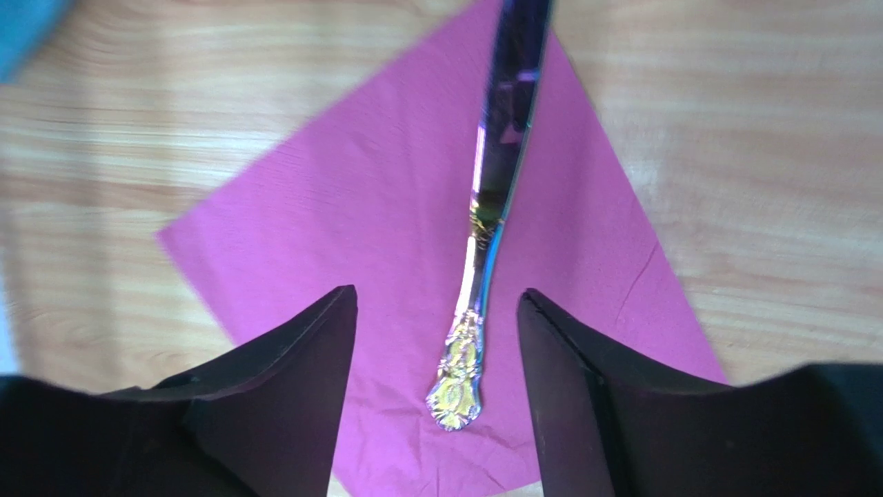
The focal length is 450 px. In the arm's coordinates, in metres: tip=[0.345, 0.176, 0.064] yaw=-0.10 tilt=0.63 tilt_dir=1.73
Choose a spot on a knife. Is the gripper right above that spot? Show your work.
Knife: pixel (485, 221)
Going straight down, the gripper lands at: (456, 256)
Gap right in the picture ≈ 0.013 m
Gap up in the picture ≈ 0.015 m
Picture right, in the arm's axes = (cos(yaw), sin(yaw)) = (cos(-0.10), sin(-0.10)) = (0.995, -0.100)
Picture up, in the arm's axes = (-sin(yaw), cos(yaw)) = (0.100, 0.995)
Move = gap right · picture right + gap up · picture up = 0.013 · (0.995, -0.100) + 0.015 · (0.100, 0.995) = (0.014, 0.014) m
New position = tip + move = (0.345, 0.176) + (0.014, 0.014) = (0.359, 0.190) m
Length of the move = √(0.014² + 0.014²) = 0.01980 m
Lined up (within 0.02 m)? 0.01980 < 0.02, so yes
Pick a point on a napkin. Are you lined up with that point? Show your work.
Napkin: pixel (341, 212)
Going straight down, the gripper lands at: (456, 256)
Gap right in the picture ≈ -0.052 m
Gap up in the picture ≈ 0.018 m
Picture right, in the arm's axes = (cos(yaw), sin(yaw)) = (cos(-0.10), sin(-0.10)) = (0.995, -0.100)
Picture up, in the arm's axes = (-sin(yaw), cos(yaw)) = (0.100, 0.995)
Move = gap right · picture right + gap up · picture up = -0.052 · (0.995, -0.100) + 0.018 · (0.100, 0.995) = (-0.050, 0.023) m
New position = tip + move = (0.345, 0.176) + (-0.050, 0.023) = (0.295, 0.199) m
Length of the move = √((-0.050)² + 0.023²) = 0.055 m
Lined up (within 0.02 m)? 0.055 ≥ 0.02, so no
